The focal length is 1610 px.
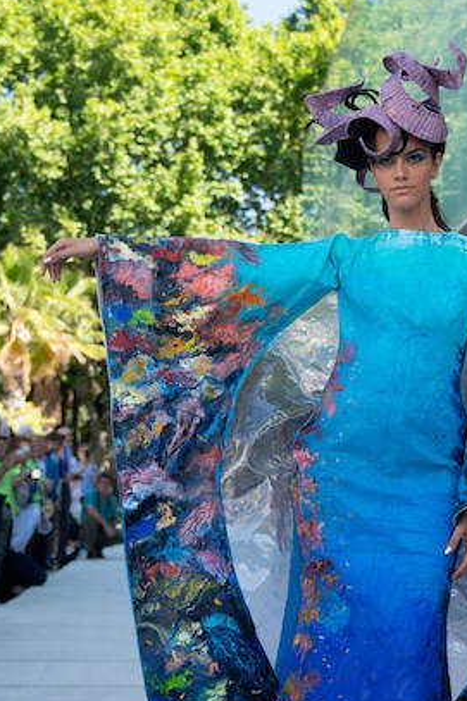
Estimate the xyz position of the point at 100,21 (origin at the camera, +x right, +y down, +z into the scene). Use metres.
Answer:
(-3.02, -7.51, 37.15)

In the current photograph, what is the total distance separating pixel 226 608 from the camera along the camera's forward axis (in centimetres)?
355

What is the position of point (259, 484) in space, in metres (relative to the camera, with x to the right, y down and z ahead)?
(0.06, 0.31, 3.69)

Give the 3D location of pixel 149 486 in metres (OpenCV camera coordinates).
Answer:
(-0.19, 0.30, 3.57)

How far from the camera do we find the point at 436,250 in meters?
3.44

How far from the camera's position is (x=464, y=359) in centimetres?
344

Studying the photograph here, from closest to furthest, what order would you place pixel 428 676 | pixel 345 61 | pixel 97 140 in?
pixel 428 676, pixel 345 61, pixel 97 140

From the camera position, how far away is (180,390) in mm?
3617

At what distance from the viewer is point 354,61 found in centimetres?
2427

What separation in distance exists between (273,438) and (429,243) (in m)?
0.60

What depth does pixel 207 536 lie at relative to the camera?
3.59 m

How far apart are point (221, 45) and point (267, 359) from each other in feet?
124

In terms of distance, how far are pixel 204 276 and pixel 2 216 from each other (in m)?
33.8

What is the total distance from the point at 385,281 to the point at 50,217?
33.8 m

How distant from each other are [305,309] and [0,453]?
8.55 m

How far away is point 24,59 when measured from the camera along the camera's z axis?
37296 millimetres

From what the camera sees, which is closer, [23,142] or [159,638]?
[159,638]

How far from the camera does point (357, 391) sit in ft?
11.1

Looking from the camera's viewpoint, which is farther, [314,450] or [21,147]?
[21,147]

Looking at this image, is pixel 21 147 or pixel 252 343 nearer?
pixel 252 343

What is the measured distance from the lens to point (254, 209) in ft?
128

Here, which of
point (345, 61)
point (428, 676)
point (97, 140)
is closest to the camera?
point (428, 676)

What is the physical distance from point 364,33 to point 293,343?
66.0ft
